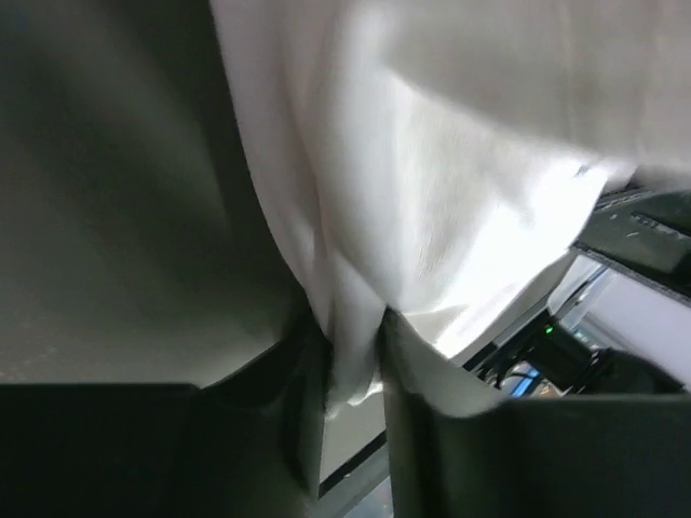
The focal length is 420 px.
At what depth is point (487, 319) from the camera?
0.21 metres

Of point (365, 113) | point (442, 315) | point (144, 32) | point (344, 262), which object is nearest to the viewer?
point (144, 32)

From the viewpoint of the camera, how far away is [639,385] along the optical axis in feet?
1.38

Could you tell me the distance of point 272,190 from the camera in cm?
10.0

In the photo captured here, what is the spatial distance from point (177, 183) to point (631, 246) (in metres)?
0.20

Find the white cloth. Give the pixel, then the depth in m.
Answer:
[432,194], 0.122 m

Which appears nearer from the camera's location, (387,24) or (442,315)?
(387,24)

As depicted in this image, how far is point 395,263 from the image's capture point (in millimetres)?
120

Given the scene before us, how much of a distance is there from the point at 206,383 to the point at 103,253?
0.07 meters

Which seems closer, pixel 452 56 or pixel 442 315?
pixel 452 56

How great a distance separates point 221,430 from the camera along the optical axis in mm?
46

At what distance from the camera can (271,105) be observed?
87 mm

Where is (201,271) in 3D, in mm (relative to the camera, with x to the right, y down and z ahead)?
(-38, 3, 108)

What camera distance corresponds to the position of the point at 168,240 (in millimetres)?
96

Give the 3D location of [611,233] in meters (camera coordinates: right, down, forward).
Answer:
(0.120, -0.012, 0.193)

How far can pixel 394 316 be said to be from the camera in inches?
4.96

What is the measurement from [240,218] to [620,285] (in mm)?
812
